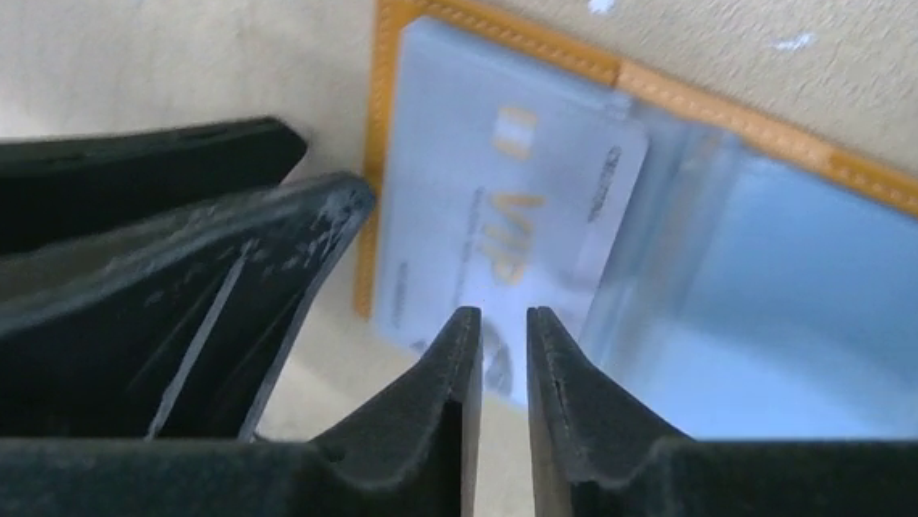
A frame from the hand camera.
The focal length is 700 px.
[INFO] left/right shift for the card holder at <827, 305>: right by 6.1 centimeters
